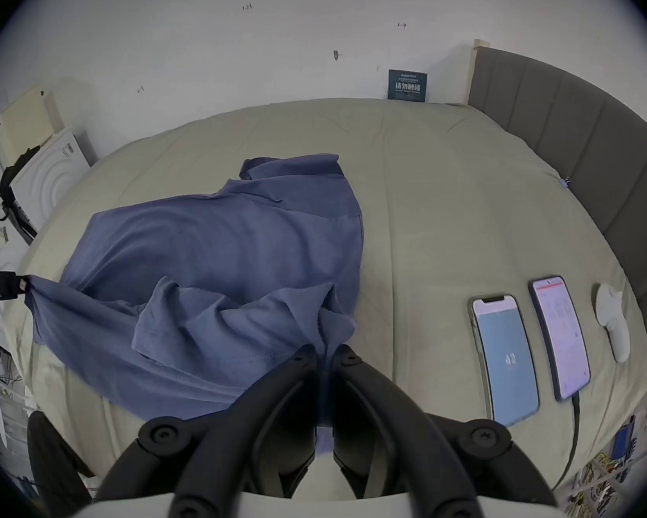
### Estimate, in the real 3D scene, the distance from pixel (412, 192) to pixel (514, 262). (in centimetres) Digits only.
18.7

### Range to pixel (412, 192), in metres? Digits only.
0.318

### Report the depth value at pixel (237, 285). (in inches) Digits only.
9.0

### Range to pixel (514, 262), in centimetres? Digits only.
23.2

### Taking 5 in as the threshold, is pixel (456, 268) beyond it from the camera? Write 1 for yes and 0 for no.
1

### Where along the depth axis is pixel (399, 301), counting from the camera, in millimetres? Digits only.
224

